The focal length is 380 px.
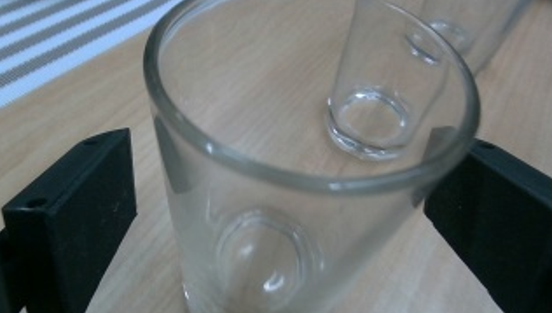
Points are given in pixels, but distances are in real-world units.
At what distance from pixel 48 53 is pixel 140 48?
57mm

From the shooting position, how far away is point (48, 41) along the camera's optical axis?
0.233 meters

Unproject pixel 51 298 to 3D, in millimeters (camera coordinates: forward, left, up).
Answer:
(68, 42, -26)

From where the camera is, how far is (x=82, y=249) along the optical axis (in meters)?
0.074

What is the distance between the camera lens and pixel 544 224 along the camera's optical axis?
72 millimetres

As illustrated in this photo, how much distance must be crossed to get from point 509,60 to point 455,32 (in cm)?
18.0

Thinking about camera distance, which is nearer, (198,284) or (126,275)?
(198,284)

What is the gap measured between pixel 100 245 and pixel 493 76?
0.915ft

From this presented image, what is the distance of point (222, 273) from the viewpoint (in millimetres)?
93

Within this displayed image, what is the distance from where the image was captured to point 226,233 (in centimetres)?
7.8

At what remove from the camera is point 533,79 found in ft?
0.906

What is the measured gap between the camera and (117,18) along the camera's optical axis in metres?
0.258

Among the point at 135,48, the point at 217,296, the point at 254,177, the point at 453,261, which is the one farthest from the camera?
the point at 135,48

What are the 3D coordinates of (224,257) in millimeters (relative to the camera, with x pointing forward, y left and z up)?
(87, 12, -23)

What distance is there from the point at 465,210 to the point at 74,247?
85 mm

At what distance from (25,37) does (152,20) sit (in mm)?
84

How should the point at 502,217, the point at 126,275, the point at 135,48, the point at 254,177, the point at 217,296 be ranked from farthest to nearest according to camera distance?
the point at 135,48 → the point at 126,275 → the point at 217,296 → the point at 502,217 → the point at 254,177

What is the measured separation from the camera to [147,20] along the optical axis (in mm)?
262

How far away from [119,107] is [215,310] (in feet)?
0.448

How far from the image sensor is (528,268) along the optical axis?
0.251ft

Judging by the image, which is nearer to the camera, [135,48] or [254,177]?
[254,177]

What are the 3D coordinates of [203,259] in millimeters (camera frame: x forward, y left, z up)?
(94, 18, -25)

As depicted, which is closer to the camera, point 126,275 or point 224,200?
point 224,200
